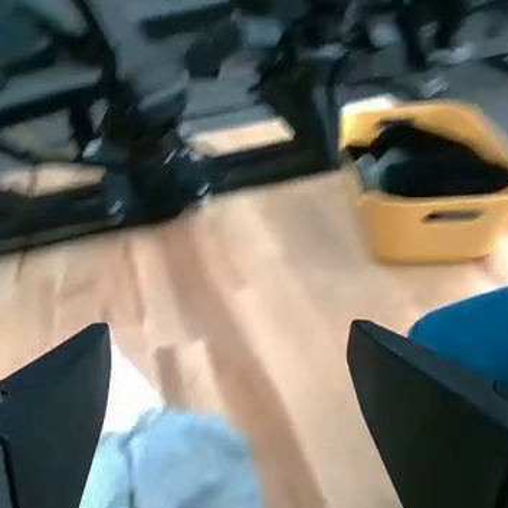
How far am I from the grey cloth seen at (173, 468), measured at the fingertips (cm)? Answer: Around 21.7 centimeters, I'd say.
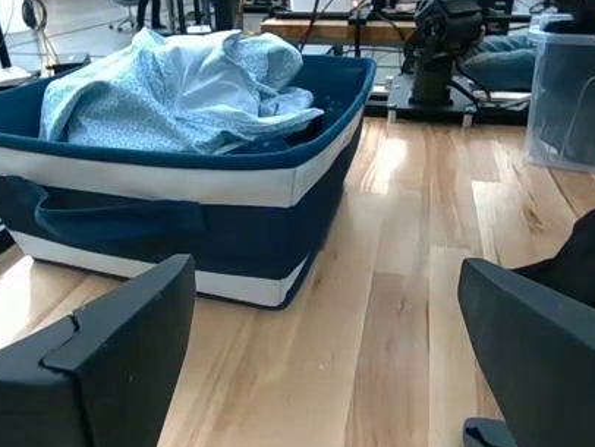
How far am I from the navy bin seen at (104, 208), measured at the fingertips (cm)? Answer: Around 21.7 centimeters, I'd say.
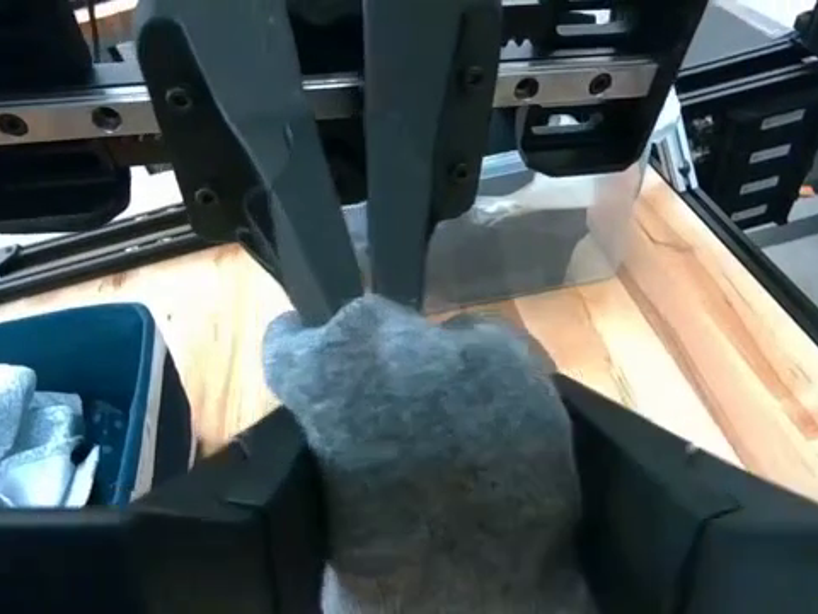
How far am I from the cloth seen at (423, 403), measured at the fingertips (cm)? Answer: Around 3.3 centimeters, I'd say.
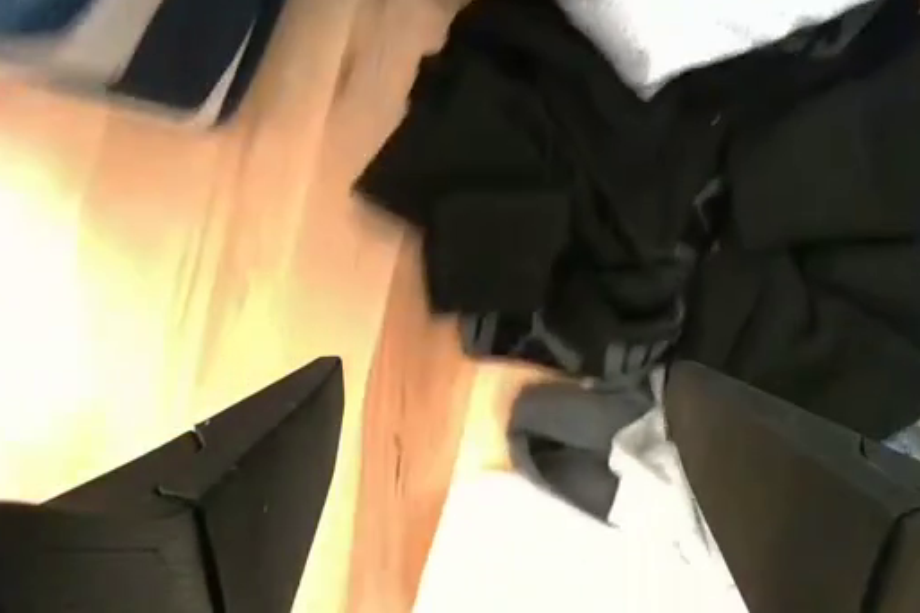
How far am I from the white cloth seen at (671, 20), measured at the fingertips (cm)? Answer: Around 18.0 centimeters, I'd say.
